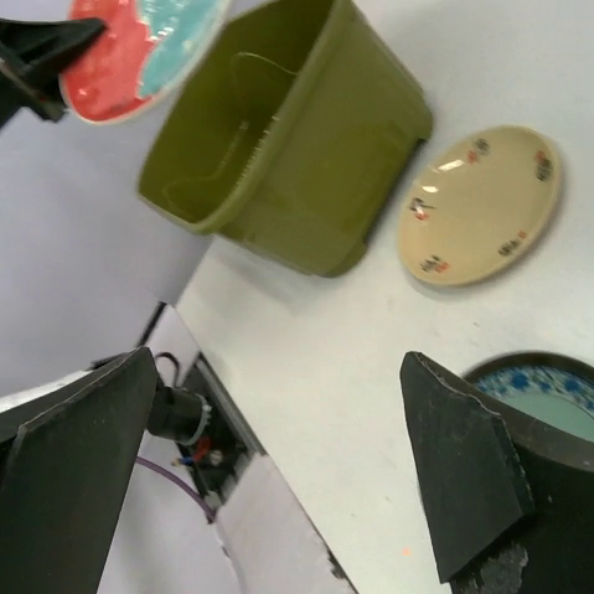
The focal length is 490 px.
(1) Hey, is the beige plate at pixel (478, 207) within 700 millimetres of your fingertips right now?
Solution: yes
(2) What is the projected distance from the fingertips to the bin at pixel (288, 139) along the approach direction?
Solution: That'd be 286 millimetres.
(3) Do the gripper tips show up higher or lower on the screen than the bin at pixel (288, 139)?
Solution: In the picture, the gripper tips appear lower than the bin at pixel (288, 139).
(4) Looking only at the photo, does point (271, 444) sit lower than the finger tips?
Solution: Yes.
